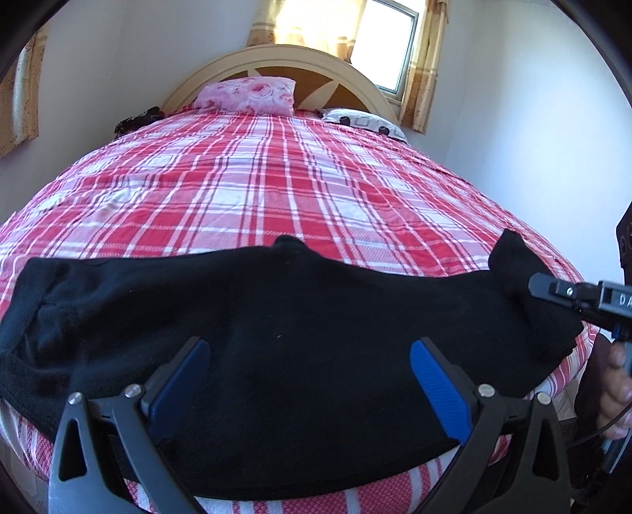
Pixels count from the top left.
1. Is the black pants seen at 276,316 or is the checked bed seen at 276,178 the farther one from the camera?
checked bed
2. closer one? the spot at 225,298 / the spot at 145,438
spot at 145,438
3. Now find how far the black pants seen at 276,316 is from the checked bed seen at 276,178. [meters]
0.278
